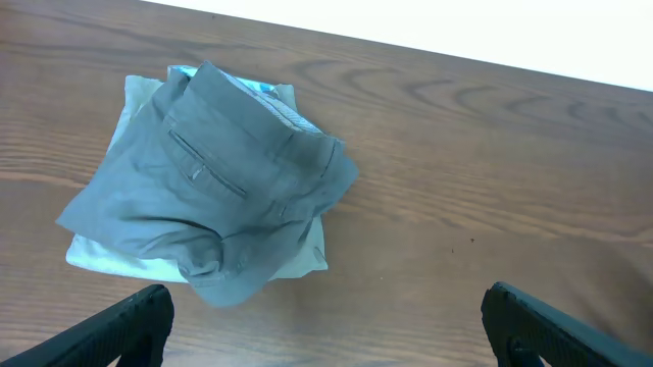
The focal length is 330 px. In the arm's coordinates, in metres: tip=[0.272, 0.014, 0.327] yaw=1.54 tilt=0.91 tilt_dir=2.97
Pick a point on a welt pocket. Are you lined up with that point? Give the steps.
Welt pocket: pixel (196, 177)
Spot straight below the gripper: (276, 330)
Offset right in the image: about -0.106 m
Offset up in the image: about 0.159 m
Image right, in the arm's axes = (cos(yaw), sin(yaw)) = (cos(1.54), sin(1.54)) = (0.031, 1.000)
Image up, in the arm's axes = (-sin(yaw), cos(yaw)) = (-1.000, 0.031)
Move = offset right * image right + offset up * image up = -0.106 * (0.031, 1.000) + 0.159 * (-1.000, 0.031) = (-0.162, -0.101) m
Goal = tip + move = (0.272, 0.014) + (-0.162, -0.101) = (0.110, -0.087) m
Distance to move = sqrt((-0.162)^2 + (-0.101)^2) = 0.191 m
Lined up (within 0.02 m)? 0.191 >= 0.02, so no
